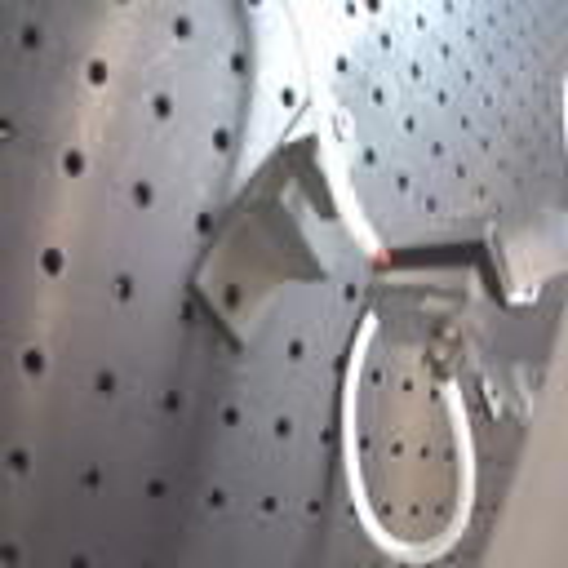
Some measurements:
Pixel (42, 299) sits 0.131 metres from the camera.
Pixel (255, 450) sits 0.178 metres from the camera.
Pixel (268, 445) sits 0.182 metres from the camera.
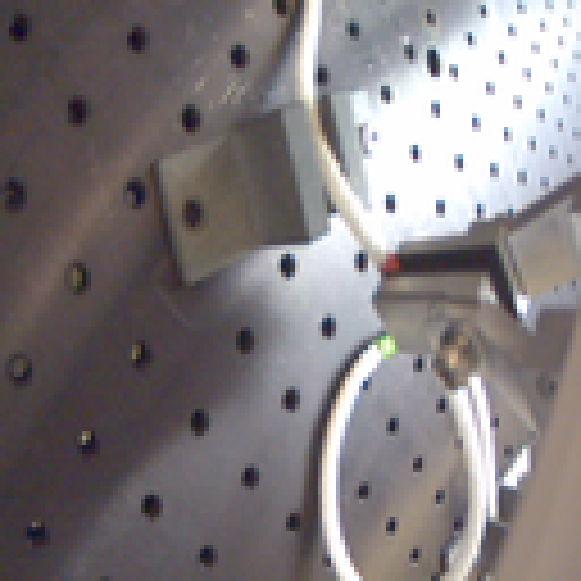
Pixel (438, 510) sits 0.219 metres from the camera.
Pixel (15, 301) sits 0.109 metres from the camera.
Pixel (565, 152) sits 0.309 metres from the camera.
